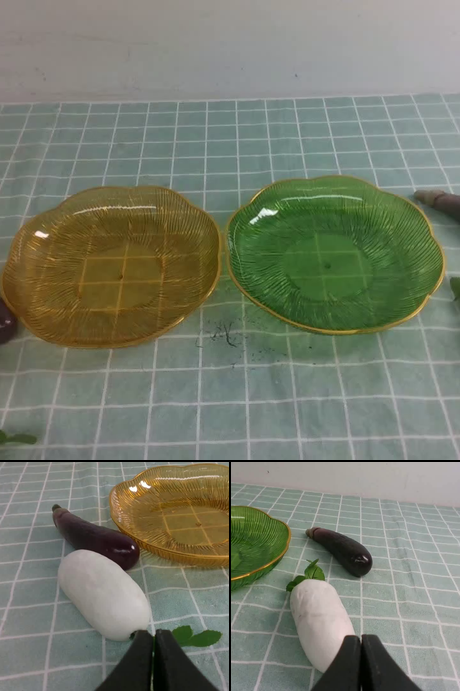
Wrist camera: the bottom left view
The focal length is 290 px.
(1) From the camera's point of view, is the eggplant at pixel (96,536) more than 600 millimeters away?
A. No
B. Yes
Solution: A.
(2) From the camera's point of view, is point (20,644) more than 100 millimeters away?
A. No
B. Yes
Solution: B.
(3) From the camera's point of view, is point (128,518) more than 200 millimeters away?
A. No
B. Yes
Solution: B.
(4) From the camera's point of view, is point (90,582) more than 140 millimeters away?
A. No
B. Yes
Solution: B.
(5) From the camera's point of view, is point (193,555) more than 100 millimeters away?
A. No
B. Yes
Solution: B.
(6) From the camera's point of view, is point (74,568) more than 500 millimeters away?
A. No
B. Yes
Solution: A.
